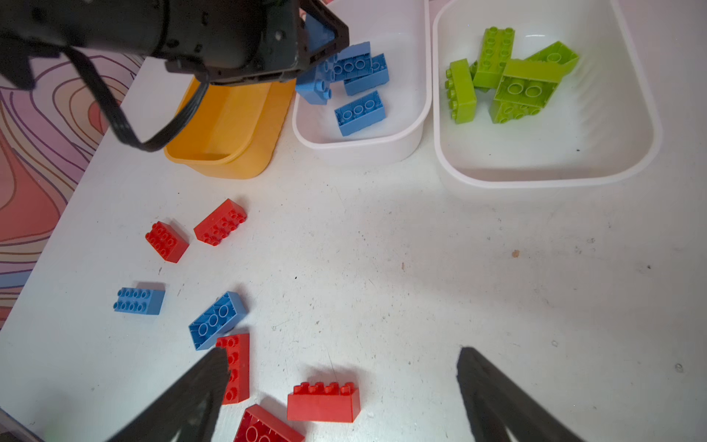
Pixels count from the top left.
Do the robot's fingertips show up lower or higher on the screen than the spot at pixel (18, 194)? The robot's fingertips are lower in the image.
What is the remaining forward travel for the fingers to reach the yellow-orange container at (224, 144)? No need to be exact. Roughly 37 centimeters.
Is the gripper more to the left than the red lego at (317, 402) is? No
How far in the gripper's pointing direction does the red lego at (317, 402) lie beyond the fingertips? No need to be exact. Approx. 7 centimeters.
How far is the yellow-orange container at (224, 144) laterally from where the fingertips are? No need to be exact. About 19 centimeters left.
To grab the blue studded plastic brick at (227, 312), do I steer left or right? The answer is left.
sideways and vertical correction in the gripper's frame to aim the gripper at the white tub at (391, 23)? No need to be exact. To center the white tub at (391, 23) on the tool axis, the gripper moves 8 centimeters right and 17 centimeters up.
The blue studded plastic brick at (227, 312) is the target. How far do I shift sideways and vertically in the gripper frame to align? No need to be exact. To line the gripper up with the blue studded plastic brick at (227, 312) in its own frame, it should move 13 centimeters left and 14 centimeters down.
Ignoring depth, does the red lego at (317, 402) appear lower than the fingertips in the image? Yes.
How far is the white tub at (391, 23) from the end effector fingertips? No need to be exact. The fingertips are 44 centimeters from the white tub at (391, 23).
